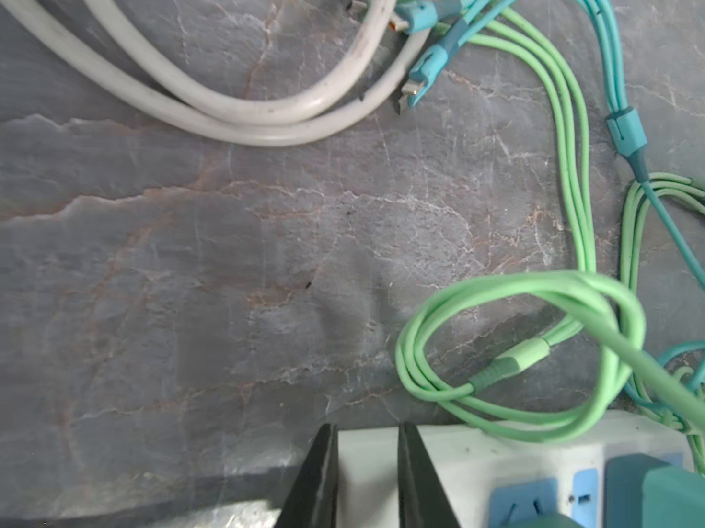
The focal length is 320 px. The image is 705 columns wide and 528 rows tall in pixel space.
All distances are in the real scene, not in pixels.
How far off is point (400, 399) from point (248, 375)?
59mm

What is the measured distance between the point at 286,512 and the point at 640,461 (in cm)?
14.4

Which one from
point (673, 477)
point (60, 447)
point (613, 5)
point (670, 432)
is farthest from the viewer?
point (613, 5)

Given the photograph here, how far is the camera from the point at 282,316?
0.111 m

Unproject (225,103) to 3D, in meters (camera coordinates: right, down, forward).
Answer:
(-0.037, -0.044, 0.095)

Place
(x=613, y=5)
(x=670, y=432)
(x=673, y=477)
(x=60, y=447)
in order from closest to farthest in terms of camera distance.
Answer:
(x=60, y=447) < (x=673, y=477) < (x=670, y=432) < (x=613, y=5)

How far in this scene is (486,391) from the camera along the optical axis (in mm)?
143

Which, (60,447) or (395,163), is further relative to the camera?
(395,163)

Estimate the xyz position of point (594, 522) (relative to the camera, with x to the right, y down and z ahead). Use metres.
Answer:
(0.095, 0.095, 0.124)

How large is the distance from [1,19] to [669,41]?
0.339m

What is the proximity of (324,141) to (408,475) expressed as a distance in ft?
0.330

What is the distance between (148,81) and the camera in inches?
3.82

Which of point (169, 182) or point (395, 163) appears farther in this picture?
point (395, 163)

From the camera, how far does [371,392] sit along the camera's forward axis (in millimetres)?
123

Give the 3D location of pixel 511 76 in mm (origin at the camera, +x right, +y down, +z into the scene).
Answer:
(78, -86, 153)

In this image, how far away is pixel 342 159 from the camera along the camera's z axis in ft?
0.394

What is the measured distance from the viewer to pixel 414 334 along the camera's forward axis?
11.3 centimetres

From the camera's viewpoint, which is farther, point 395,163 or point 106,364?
point 395,163

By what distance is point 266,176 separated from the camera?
11.0cm

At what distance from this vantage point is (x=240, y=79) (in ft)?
0.352

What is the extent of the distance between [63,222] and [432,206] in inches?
4.78

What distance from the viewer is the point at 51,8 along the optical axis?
0.089 m

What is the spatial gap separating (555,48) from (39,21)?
20.3 cm
